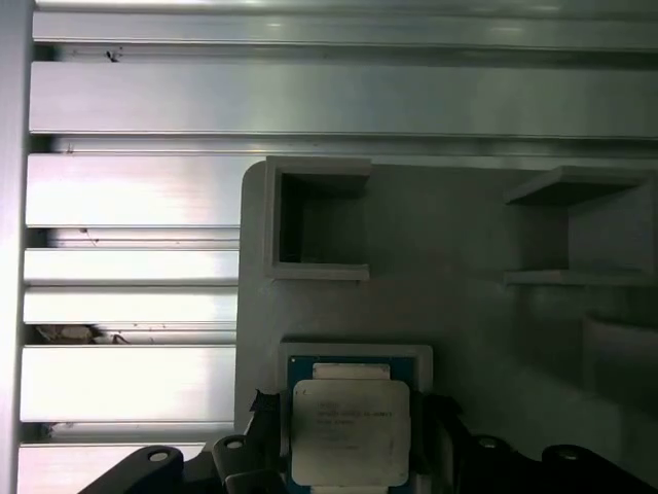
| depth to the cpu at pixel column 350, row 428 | 15 cm |
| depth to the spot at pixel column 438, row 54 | 18 cm |
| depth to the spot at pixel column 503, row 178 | 17 cm |
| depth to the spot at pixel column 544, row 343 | 16 cm |
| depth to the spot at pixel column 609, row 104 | 18 cm |
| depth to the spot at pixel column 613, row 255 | 14 cm |
